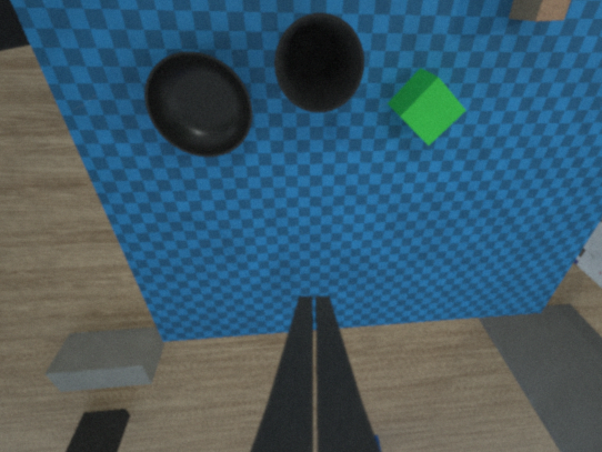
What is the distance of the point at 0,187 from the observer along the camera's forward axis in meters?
1.219

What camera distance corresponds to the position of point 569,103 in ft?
1.390

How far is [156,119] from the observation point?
0.386m

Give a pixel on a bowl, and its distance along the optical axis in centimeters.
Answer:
(198, 103), 40.2 centimeters

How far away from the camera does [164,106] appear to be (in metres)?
0.393

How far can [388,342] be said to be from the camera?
1.941 metres

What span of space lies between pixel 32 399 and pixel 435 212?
102.66 inches

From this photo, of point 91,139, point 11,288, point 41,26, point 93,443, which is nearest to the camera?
point 41,26

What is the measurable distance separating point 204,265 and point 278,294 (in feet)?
0.482

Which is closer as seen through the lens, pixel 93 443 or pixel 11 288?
pixel 11 288

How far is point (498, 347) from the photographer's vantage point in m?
1.637

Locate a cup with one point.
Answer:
(319,62)

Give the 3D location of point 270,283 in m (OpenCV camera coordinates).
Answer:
(-0.054, 0.107, 0.596)

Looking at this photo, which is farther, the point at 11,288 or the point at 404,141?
the point at 11,288

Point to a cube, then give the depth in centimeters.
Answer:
(427,106), 36.2 centimeters

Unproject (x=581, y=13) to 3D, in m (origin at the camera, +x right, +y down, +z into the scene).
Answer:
(0.337, -0.254, 0.361)

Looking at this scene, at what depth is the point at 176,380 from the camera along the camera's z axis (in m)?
2.025

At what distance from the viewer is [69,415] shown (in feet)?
7.157

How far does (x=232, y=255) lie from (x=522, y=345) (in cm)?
176.7

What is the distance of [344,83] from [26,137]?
1.249 m
